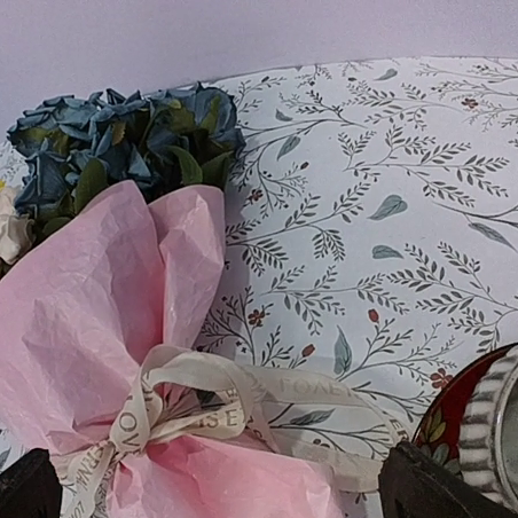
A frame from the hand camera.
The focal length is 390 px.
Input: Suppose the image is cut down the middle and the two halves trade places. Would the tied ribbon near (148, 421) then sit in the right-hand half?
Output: yes
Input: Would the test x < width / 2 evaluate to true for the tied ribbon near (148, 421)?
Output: yes
